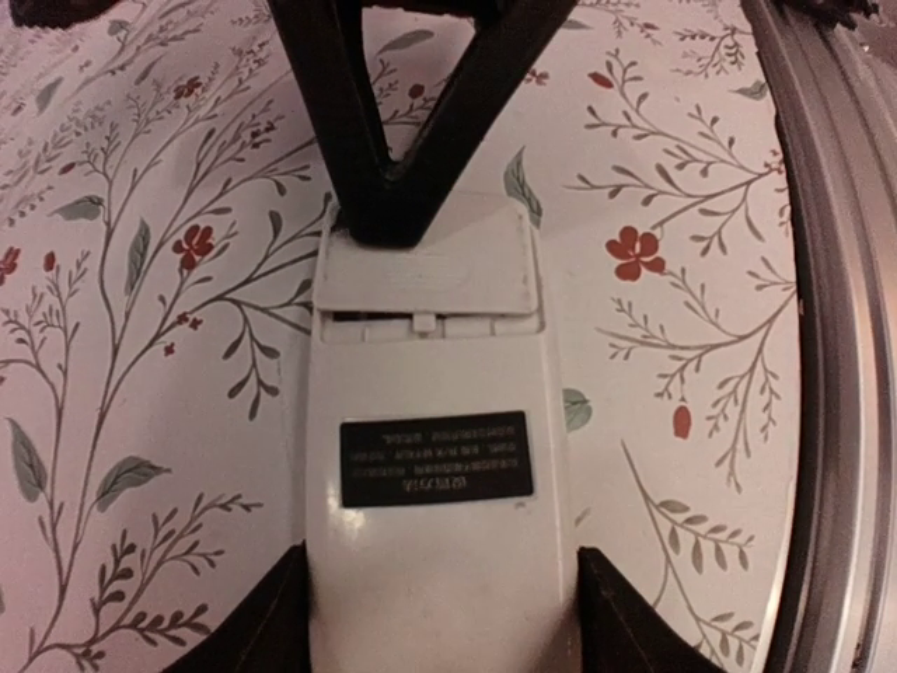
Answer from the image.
Q: length the black label at column 456, row 459 please
Round it.
A: 4 centimetres
Q: How far is the black label at column 456, row 459 from where the picture was taken? Round it.
A: 9 centimetres
